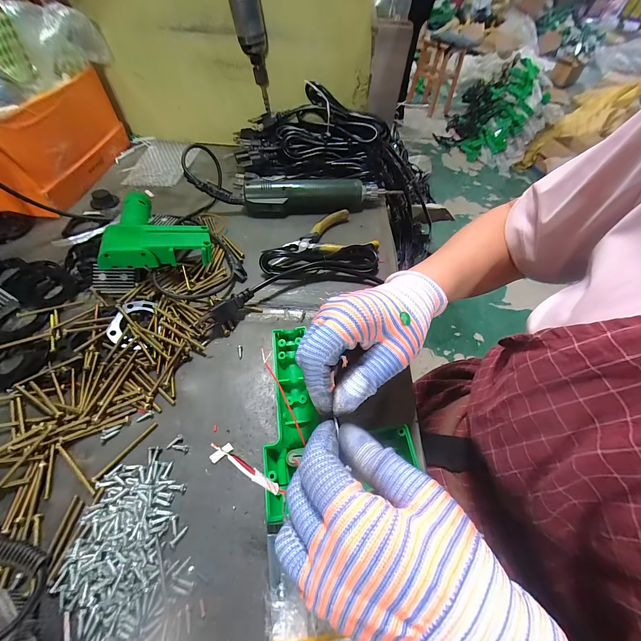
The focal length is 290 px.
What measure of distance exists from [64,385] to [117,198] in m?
0.33

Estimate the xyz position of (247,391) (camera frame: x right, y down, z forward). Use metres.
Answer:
(-0.072, 0.070, 0.282)

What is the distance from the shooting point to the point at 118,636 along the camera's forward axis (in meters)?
0.18

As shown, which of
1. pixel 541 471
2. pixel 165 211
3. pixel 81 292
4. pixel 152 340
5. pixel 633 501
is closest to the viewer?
pixel 633 501

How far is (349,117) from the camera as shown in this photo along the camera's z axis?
492 mm

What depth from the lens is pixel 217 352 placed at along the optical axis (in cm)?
30.3

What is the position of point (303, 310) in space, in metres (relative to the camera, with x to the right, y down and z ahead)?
(-0.020, -0.011, 0.336)

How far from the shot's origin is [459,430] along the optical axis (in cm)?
31.8

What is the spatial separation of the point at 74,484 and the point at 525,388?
34.2 centimetres

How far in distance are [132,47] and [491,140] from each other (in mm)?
2585

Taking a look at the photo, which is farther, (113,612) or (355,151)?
(355,151)

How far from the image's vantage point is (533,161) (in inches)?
83.86

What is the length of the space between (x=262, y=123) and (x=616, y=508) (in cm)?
64.2

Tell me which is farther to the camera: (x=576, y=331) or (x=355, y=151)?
(x=355, y=151)

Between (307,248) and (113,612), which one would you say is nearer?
(113,612)

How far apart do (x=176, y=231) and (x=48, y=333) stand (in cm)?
16.7

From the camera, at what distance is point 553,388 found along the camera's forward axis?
0.574ft

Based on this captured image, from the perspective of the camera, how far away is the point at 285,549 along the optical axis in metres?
0.16

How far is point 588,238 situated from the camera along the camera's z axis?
225 mm

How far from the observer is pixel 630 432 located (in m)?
0.14

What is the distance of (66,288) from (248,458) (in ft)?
0.99

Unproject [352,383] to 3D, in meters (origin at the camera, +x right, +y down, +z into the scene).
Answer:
(0.021, 0.042, 0.191)

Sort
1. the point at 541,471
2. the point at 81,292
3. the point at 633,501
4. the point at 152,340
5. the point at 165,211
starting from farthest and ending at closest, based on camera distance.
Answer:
the point at 165,211, the point at 81,292, the point at 152,340, the point at 541,471, the point at 633,501
